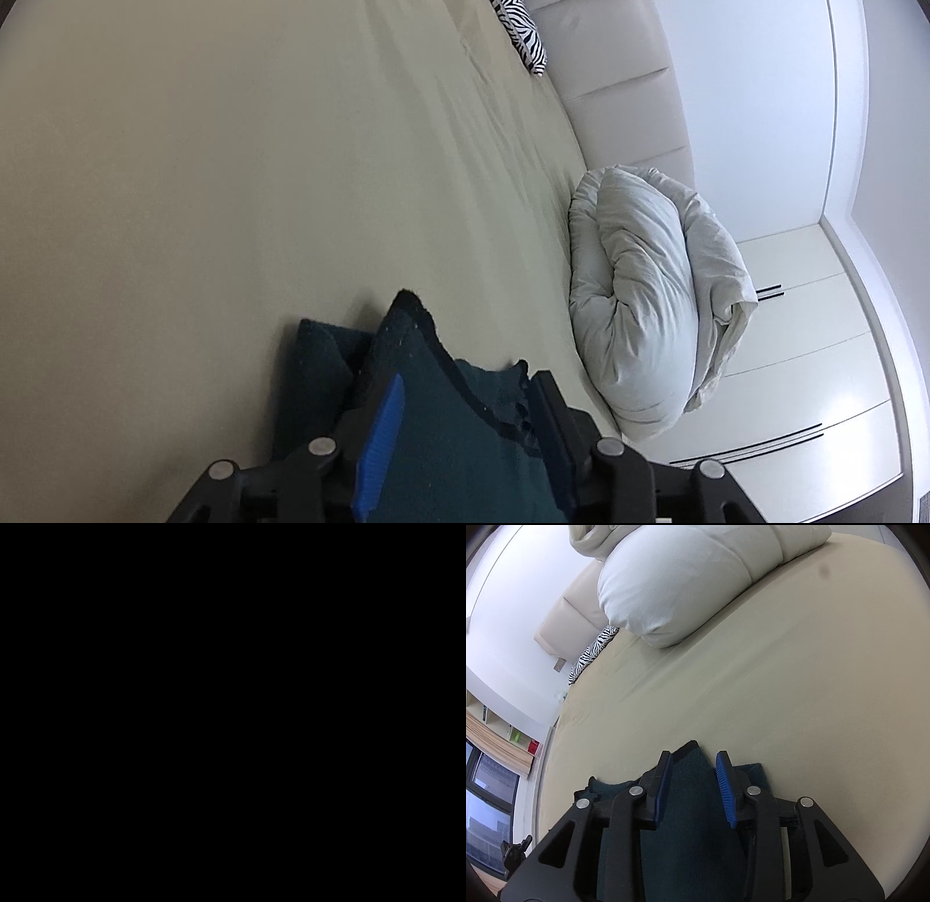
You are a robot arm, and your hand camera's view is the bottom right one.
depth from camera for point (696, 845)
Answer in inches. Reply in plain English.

Point (696, 845) lies at roughly 5 inches from the camera.

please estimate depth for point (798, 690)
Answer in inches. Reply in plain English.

Point (798, 690) has a depth from the camera of 6 inches.

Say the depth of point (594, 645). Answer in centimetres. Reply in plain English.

The range from the camera to point (594, 645) is 102 centimetres.

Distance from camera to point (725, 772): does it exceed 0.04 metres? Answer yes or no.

yes

